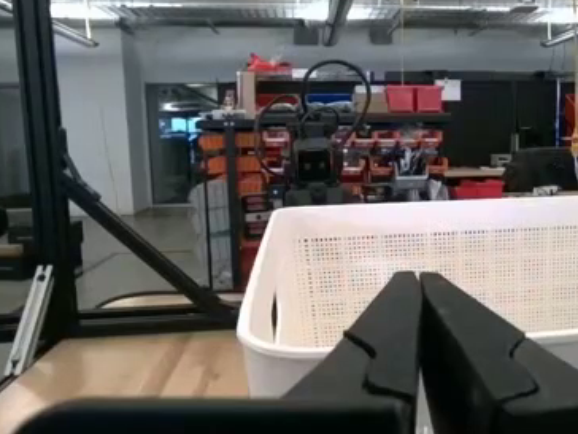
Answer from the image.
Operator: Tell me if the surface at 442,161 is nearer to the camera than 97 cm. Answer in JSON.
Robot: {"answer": false}
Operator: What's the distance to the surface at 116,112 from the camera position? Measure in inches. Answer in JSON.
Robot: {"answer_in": 205.8}
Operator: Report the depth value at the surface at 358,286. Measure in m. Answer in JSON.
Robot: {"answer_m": 0.424}
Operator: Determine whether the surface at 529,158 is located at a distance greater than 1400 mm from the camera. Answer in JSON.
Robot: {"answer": true}
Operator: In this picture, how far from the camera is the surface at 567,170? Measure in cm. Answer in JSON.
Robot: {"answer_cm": 260.0}
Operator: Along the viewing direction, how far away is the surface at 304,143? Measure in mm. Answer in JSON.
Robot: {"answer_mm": 642}
